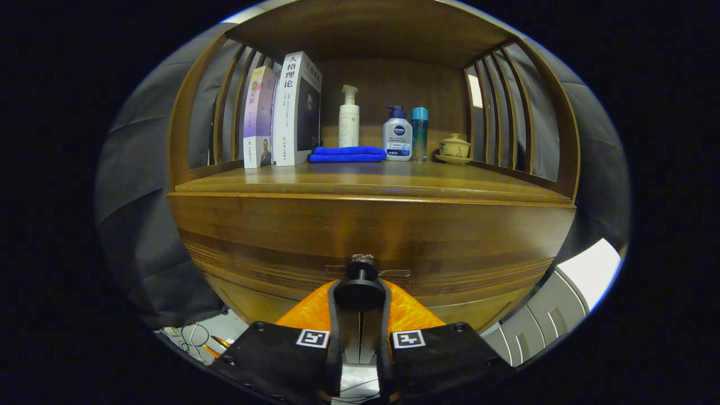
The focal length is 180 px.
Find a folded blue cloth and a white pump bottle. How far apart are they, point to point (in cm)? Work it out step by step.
Folded blue cloth: pixel (347, 154), depth ≈ 30.1 cm
White pump bottle: pixel (349, 117), depth ≈ 32.6 cm
Difference across the image ≈ 10.4 cm
Depth difference = 32.6 - 30.1 = 2.5 cm
Straight-line distance = √(difference across the image² + depth difference²) = √(10.4² + 2.5²) = 10.7 cm
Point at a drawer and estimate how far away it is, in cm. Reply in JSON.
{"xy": [371, 256], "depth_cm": 14.9}
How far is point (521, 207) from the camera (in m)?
0.123
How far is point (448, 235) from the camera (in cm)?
13.9
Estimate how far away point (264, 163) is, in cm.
28.8
